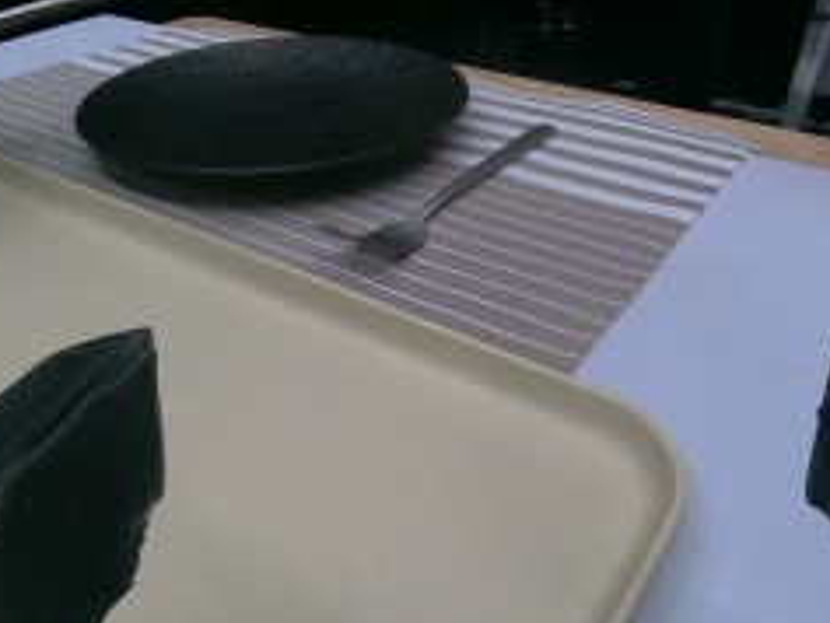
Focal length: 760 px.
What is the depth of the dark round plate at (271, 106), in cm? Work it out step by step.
True size ≈ 20.4 cm
Opposite edges: (75, 121), (466, 91)
Apparent size = √((466 - 75)² + (121 - 91)²) = 392 px
Distance = focal length × true size / apparent size = 760 × 20.4 / 392 = 39.6 cm
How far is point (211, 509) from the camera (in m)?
0.206
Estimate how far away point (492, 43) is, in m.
1.554
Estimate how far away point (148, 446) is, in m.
0.084
